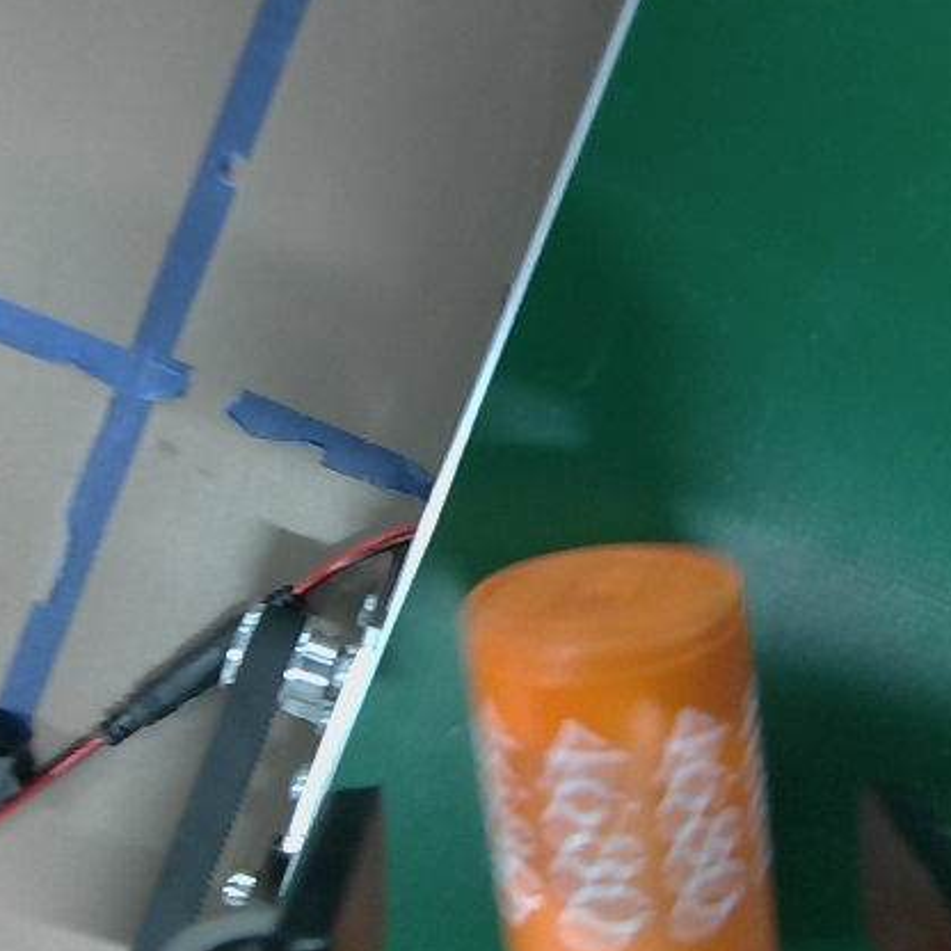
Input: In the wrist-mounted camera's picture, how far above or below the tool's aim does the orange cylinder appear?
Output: 0.4 inches up
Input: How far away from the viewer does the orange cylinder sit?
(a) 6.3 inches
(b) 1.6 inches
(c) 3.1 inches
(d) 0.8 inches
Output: a
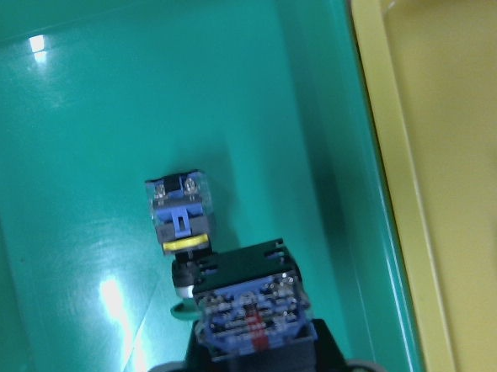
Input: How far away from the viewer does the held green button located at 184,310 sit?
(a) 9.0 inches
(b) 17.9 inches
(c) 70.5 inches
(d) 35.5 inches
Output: a
